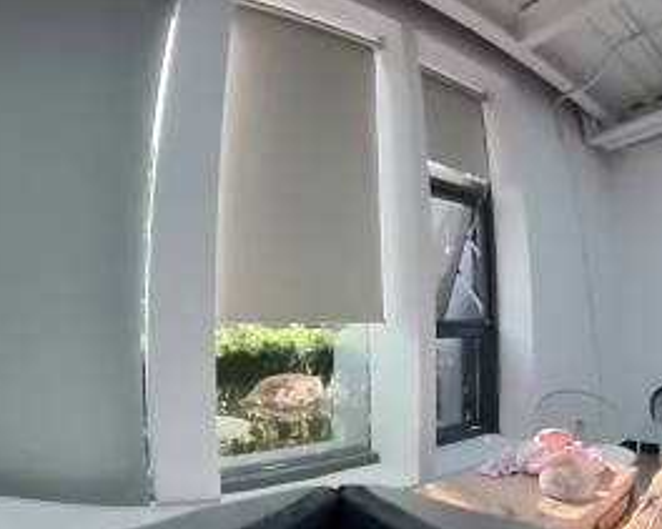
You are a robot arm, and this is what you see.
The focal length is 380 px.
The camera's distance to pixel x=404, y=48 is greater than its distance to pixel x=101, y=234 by 0.58 m.
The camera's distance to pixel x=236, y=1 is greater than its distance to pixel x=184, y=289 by 0.40 m.
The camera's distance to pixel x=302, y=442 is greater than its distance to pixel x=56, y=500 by 0.68 m.
